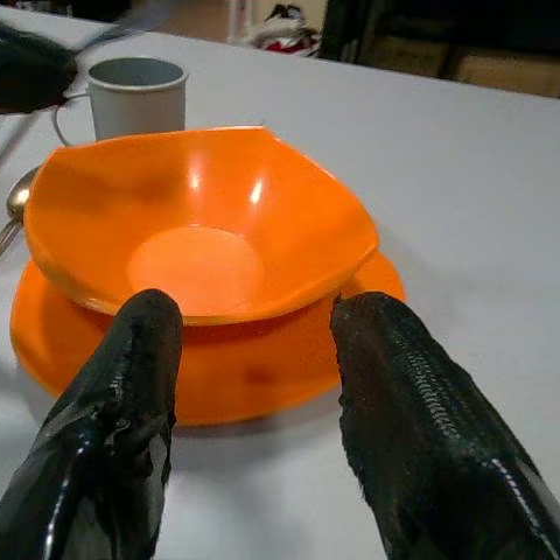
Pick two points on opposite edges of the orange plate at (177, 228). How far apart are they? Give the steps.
Actual size ~ 18.8 cm
Opposite edges: (27, 238), (369, 217)
Size in pixels = sqrt((369 - 27)**2 + (238 - 217)**2) = 343 px
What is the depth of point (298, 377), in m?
0.249
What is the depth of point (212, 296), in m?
0.288
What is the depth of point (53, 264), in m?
0.236
